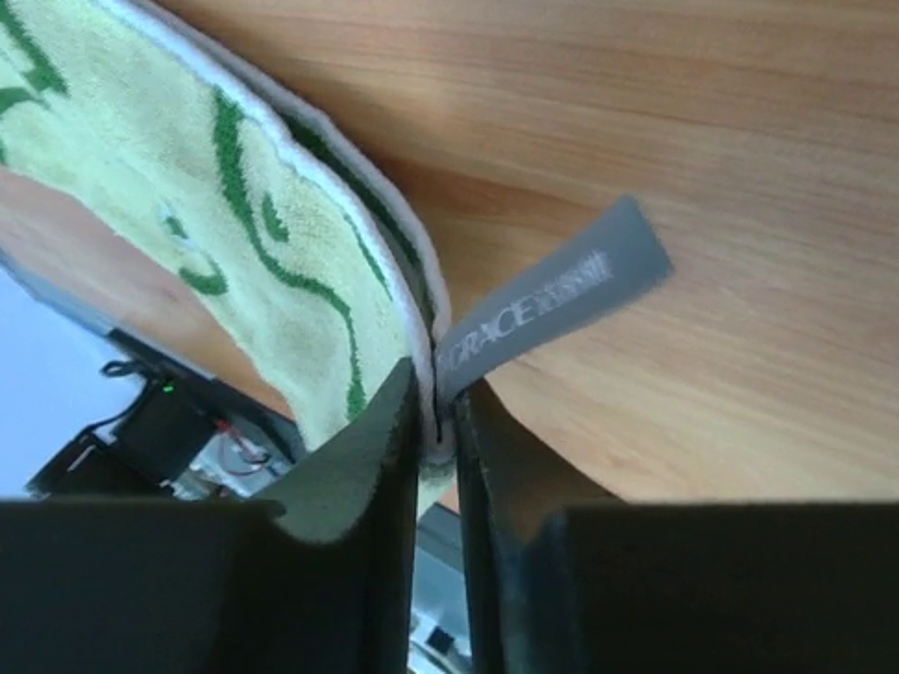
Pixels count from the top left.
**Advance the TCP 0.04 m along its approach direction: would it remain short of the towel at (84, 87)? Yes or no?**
yes

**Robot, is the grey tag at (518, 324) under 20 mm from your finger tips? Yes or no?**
no

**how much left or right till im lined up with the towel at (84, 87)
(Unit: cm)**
9.7 cm to the left

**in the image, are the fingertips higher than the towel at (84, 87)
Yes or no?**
no

